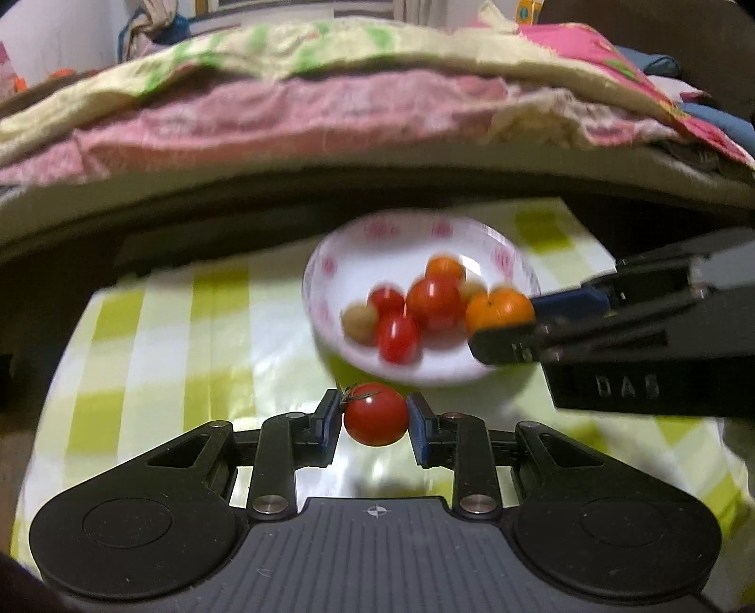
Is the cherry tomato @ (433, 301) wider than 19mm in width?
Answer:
yes
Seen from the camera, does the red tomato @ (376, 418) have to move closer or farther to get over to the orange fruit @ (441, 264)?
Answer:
farther
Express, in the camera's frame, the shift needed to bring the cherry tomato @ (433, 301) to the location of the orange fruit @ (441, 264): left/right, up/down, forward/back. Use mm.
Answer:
right 12mm, then up 30mm, then forward 35mm
